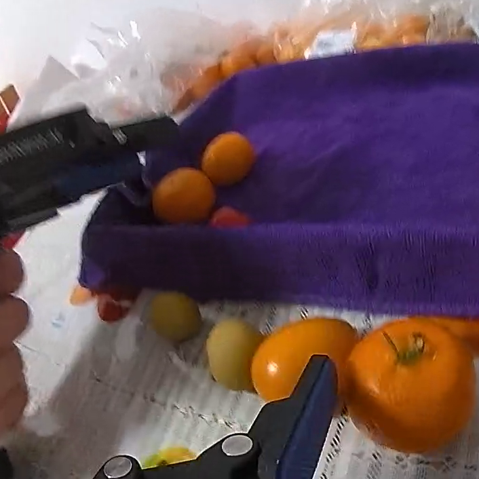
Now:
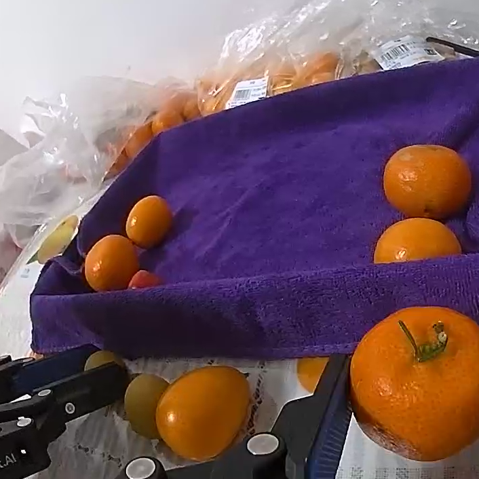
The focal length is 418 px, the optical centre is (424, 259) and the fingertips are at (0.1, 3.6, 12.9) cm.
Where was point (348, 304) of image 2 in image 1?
out of view
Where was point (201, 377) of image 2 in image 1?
[308, 328]
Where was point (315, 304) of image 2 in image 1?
[443, 260]
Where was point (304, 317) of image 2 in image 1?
[429, 273]
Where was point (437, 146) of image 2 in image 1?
out of view
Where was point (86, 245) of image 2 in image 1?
[153, 177]
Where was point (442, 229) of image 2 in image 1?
out of view
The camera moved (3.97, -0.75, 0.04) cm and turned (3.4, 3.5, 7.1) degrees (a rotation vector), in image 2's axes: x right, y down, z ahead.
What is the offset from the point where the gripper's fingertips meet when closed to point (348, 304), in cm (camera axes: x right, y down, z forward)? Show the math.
Match in image 1: out of view, so can't triangulate
Depth by eye ≈ 14.9 cm
Right of the camera = (x - centre x) · depth / focal length = (348 - 424) · 14.9 / 418 = -2.7 cm
Down from the camera = (y - centre y) · depth / focal length = (304 - 259) · 14.9 / 418 = 1.6 cm
From the fingertips = (right, down, depth) - fingertips = (-2.7, 1.6, 14.9) - (0.1, 3.6, 12.9) = (-2.8, -2.0, 2.0) cm
Would closing now pinch that exact spot? no
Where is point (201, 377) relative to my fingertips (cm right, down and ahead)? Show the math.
Match in image 1: (308, 328)
Lens distortion: too large to triangulate
Depth by eye ≈ 13.6 cm
Right of the camera ≈ -8.3 cm
Down from the camera ≈ 4.4 cm
From the fingertips = (right, down, depth) - fingertips = (-8.3, 4.4, 13.6) - (0.1, 3.6, 12.9) = (-8.4, 0.8, 0.7) cm
Would closing now pinch that exact spot? no
